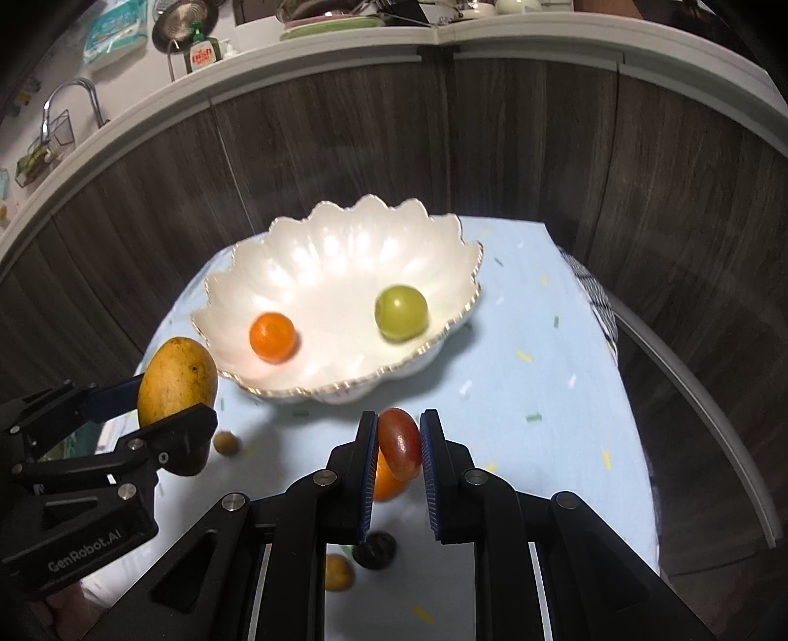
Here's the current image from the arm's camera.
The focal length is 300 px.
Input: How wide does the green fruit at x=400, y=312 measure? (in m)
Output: 0.046
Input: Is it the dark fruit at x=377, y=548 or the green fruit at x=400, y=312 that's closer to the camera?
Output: dark fruit
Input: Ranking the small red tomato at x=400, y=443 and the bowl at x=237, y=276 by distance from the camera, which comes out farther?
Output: bowl
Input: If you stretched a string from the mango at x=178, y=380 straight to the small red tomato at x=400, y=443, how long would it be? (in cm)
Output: 10.9
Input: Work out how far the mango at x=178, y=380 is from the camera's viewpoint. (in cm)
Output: 11.8
